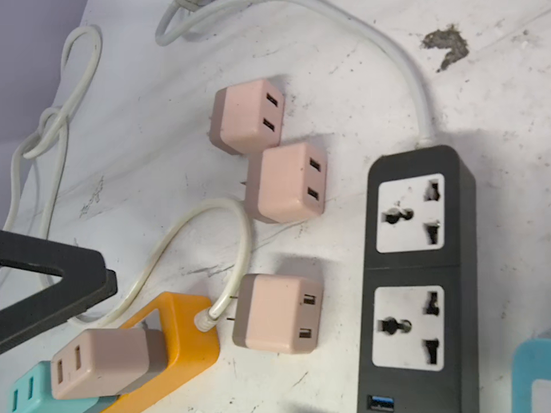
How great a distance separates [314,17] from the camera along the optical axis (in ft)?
1.005

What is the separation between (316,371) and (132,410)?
6.21 inches

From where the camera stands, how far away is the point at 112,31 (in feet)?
1.745

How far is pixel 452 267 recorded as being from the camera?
0.504 feet

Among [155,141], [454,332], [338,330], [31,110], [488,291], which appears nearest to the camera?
[454,332]

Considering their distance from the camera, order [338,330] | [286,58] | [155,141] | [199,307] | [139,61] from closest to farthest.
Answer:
[338,330] < [199,307] < [286,58] < [155,141] < [139,61]

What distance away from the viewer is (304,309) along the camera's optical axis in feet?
0.712

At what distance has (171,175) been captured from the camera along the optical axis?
0.374 meters

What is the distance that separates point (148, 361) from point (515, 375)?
0.685ft

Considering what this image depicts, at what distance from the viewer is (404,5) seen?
9.87 inches

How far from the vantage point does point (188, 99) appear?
1.272 feet

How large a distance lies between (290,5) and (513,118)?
20.9 cm

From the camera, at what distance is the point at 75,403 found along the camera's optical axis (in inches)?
10.49

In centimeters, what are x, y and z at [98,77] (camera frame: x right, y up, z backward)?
(-19.1, 13.5, -52.5)

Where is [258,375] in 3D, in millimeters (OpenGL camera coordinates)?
(-9, -102, -249)

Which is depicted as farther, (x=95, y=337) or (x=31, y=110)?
(x=31, y=110)

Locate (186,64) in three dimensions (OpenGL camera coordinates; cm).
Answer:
(-7.4, 12.1, -40.6)

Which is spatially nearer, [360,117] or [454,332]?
[454,332]

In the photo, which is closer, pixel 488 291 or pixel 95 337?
pixel 488 291

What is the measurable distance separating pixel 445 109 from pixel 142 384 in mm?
245

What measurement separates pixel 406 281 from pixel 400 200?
38 mm

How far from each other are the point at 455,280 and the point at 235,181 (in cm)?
19.9

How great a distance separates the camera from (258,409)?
0.242m
